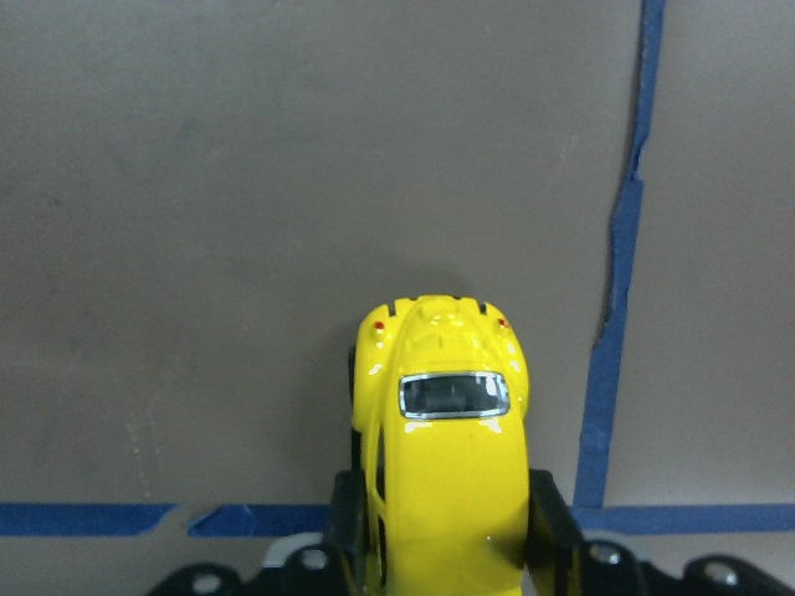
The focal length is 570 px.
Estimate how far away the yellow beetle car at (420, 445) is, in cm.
14.2
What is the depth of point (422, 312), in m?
0.148
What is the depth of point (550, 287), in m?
0.169
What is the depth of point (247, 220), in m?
0.156
